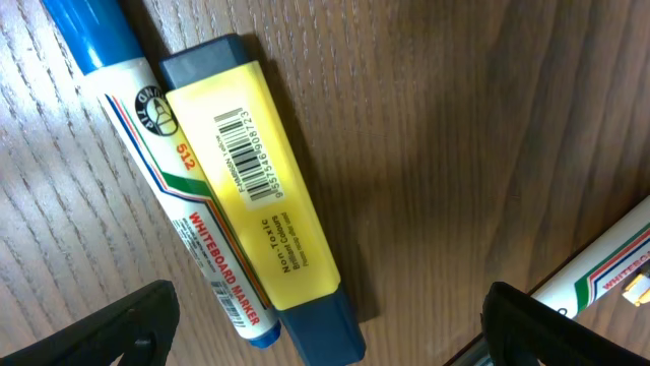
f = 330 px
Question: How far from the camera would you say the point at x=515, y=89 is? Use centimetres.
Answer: 10.7 centimetres

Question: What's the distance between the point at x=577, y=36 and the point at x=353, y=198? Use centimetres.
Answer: 8.8 centimetres

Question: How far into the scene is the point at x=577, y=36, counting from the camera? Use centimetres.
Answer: 10.3 centimetres

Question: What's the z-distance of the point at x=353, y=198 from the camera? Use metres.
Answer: 0.115 metres

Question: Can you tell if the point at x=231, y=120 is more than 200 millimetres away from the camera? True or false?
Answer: false

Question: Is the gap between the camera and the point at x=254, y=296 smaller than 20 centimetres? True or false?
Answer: true

